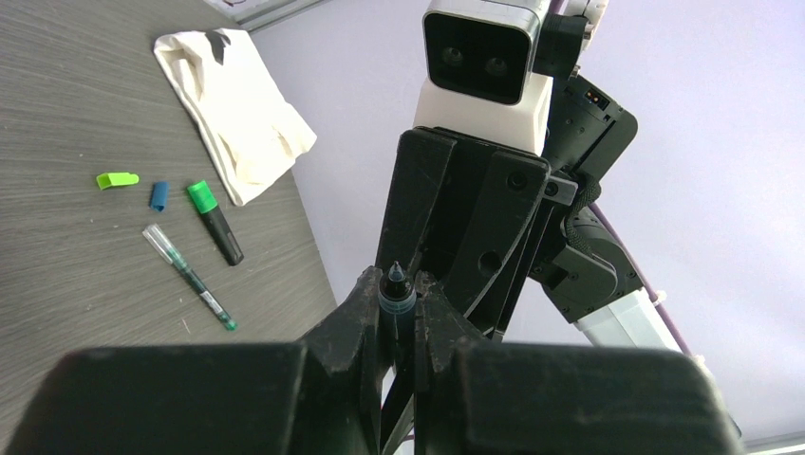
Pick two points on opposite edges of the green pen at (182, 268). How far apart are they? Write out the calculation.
True span ≈ 14.2 cm
Edges: (147, 226), (233, 329)
Span in pixels = √((233 - 147)² + (329 - 226)²) = 134 px
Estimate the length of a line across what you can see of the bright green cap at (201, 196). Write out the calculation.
True span ≈ 3.4 cm
Edges: (195, 183), (209, 211)
Span in pixels = √((209 - 195)² + (211 - 183)²) = 31 px
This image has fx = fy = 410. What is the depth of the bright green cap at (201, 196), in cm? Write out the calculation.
Distance from the camera = focal length × true span / span in pixels = 410 × 3.4 / 31 = 45.0 cm
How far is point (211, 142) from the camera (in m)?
0.516
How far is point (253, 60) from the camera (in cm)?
65.0
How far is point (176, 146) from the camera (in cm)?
46.1
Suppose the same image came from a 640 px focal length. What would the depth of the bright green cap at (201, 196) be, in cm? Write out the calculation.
Distance from the camera = focal length × true span / span in pixels = 640 × 3.4 / 31 = 70.2 cm
